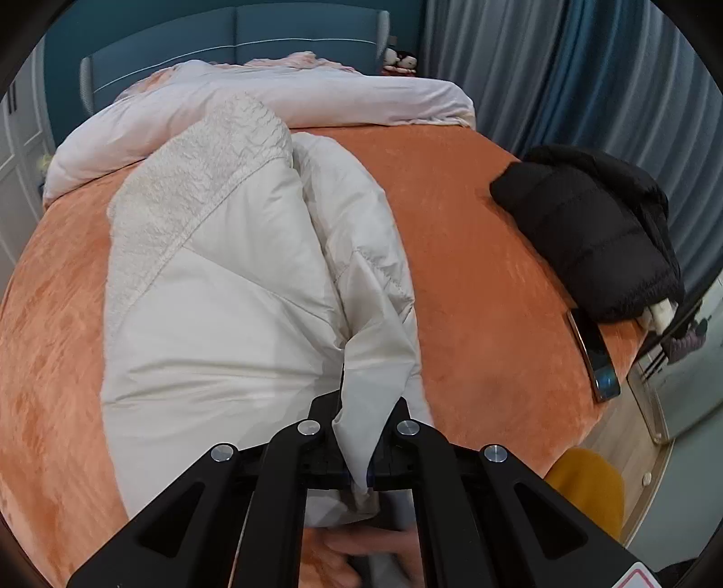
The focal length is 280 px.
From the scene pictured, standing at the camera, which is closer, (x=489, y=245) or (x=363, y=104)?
(x=489, y=245)

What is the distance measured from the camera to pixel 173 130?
0.584 metres

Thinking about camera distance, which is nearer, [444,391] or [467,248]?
[444,391]

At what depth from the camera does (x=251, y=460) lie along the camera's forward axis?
73 mm

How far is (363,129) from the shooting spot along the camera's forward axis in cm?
78.8

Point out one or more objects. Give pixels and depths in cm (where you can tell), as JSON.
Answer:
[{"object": "black puffer jacket", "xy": [597, 235], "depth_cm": 35.7}, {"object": "cream padded jacket", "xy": [226, 299]}, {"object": "pale pink duvet", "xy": [289, 100], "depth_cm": 65.8}, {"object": "orange bed", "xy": [479, 281], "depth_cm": 39.8}, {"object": "phone", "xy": [597, 362], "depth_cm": 30.9}]

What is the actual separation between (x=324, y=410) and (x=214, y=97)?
0.927 metres

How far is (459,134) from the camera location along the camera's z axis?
90.2 centimetres

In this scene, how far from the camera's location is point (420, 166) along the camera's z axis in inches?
25.13

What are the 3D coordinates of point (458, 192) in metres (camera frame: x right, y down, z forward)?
(0.216, -0.253, 0.574)

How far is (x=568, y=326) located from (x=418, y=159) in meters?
0.555

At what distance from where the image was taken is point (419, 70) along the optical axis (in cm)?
157.1

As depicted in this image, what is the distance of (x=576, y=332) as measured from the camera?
1.125 ft

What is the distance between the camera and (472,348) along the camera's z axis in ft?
1.051

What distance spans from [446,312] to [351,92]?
0.799m

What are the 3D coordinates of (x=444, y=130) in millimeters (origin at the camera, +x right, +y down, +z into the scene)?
(316, -675, 904)

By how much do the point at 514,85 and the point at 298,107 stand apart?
126.7cm

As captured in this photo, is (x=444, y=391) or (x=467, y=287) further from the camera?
(x=467, y=287)
